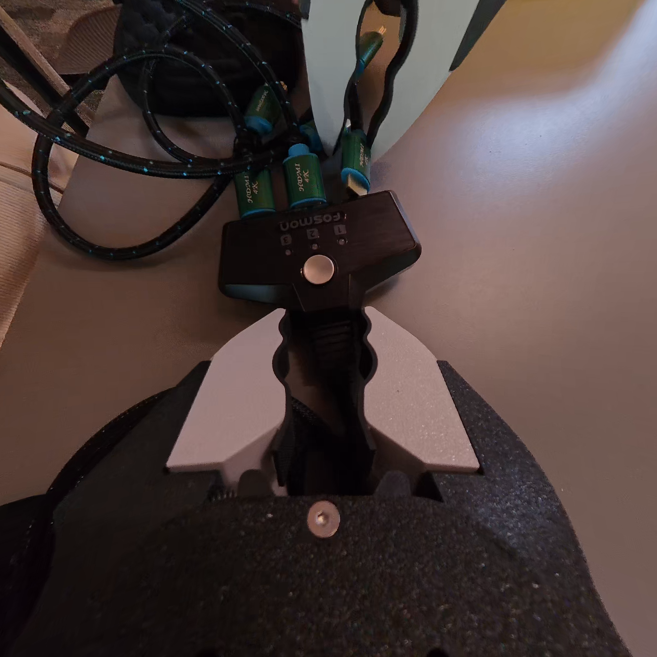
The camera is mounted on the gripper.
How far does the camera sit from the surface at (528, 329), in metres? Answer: 0.145 metres or so.
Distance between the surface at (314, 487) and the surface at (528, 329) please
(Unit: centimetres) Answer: About 13.4 centimetres.
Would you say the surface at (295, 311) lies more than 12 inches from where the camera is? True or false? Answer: false
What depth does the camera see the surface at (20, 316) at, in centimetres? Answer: Estimated at 15.1 centimetres.
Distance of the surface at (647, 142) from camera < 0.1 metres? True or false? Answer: false
